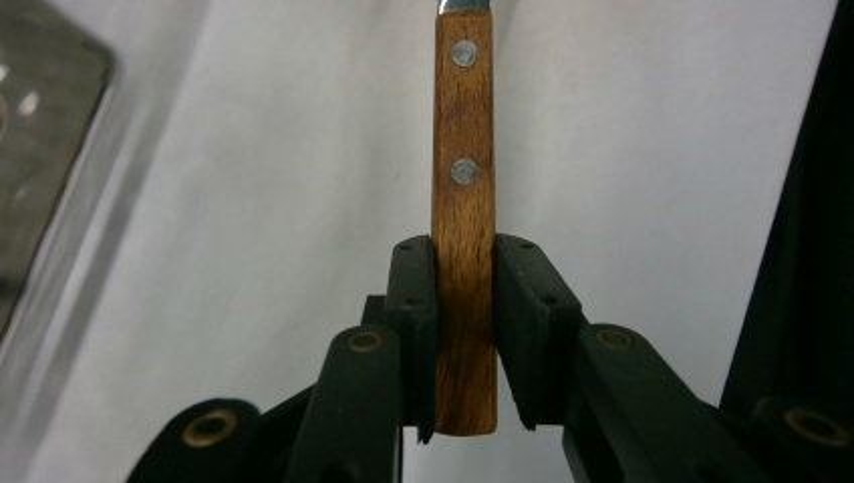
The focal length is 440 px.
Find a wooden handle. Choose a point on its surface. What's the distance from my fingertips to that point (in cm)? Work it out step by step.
Where the fingertips would meet: at (464, 270), depth ≈ 11.4 cm
Wooden handle: at (464, 202), depth ≈ 8.6 cm
Forward = object depth - fingertip depth = 8.6 - 11.4 = -2.8 cm
Right of the fingertips ≈ -0.2 cm
Down from the fingertips ≈ -1.5 cm
Total distance = sqrt(forward^2 + right^2 + down^2) = sqrt((-2.8)^2 + (-0.2)^2 + (-1.5)^2) = 3.2 cm
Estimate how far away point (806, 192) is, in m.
0.15
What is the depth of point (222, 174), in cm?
15.4
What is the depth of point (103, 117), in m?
0.16
